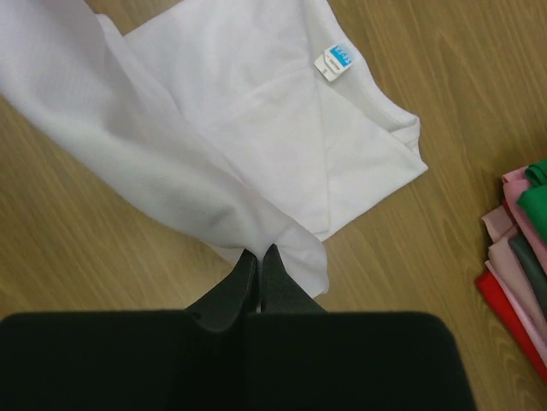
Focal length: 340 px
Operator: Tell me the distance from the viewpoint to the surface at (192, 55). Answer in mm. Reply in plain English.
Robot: The camera is 265 mm from the surface at (192, 55).
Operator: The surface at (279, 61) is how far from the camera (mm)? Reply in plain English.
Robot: That's 279 mm.
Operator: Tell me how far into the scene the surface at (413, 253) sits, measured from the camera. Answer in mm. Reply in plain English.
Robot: 329 mm.
